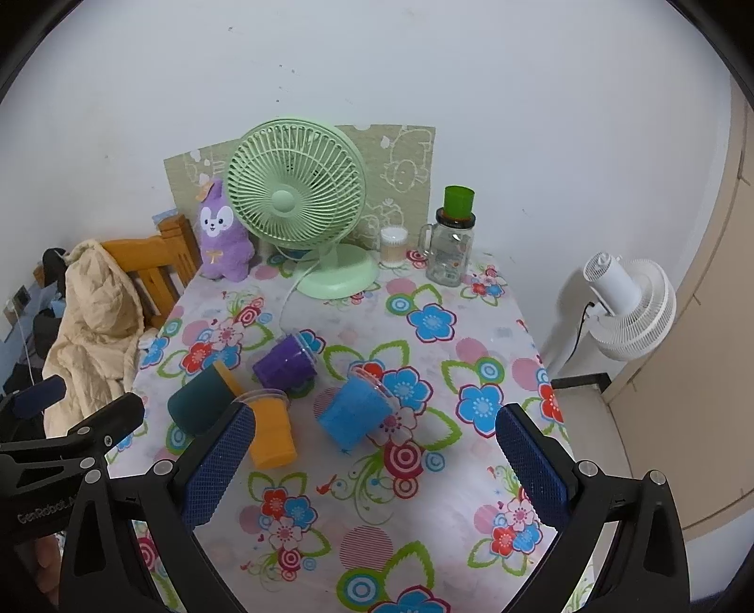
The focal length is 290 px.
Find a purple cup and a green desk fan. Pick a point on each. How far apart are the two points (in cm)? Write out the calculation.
Purple cup: pixel (286, 367), depth ≈ 35.9 cm
Green desk fan: pixel (297, 186), depth ≈ 33.8 cm
Difference in the image plane ≈ 23.4 cm
Depth difference = 35.9 - 33.8 = 2.1 cm
Distance = √(difference in the image plane² + depth difference²) = √(23.4² + 2.1²) = 23.5 cm
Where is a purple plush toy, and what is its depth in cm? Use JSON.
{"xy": [226, 247], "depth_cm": 53.0}
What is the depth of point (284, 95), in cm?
40.6
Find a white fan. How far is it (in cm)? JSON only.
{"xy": [621, 292], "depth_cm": 49.7}
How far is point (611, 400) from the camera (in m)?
1.033
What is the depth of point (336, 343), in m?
0.457
